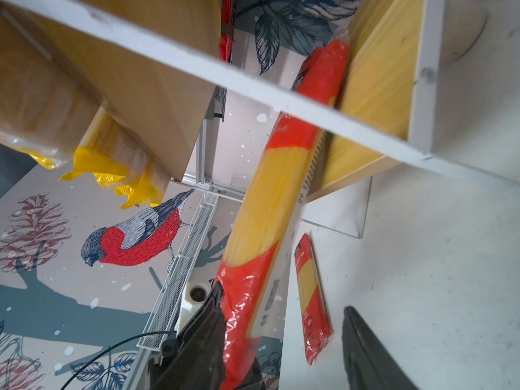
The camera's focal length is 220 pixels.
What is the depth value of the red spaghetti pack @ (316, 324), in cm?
Approximately 43.4 cm.
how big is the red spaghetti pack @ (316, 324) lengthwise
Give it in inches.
Approximately 11.4 in.
